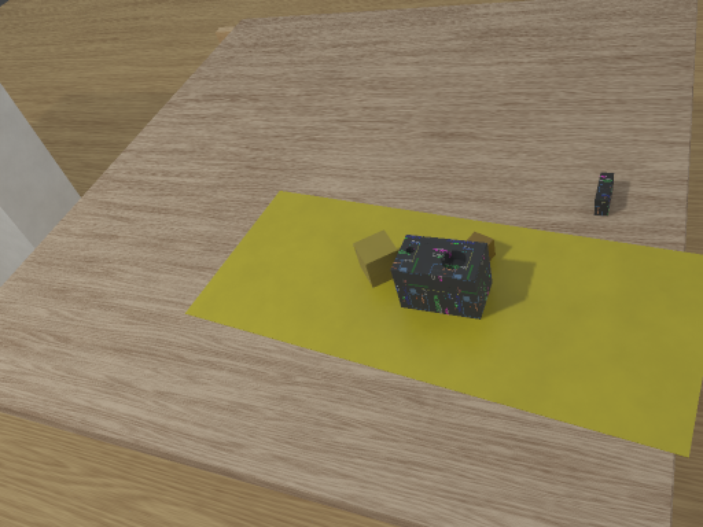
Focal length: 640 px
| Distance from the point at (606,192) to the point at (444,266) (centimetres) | 27 |
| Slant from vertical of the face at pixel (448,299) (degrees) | 0 |
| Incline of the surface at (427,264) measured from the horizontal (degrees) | 0 |
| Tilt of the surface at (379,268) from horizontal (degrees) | 90 |
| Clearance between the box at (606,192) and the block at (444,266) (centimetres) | 19 |
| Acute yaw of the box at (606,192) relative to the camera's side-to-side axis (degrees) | 68 |
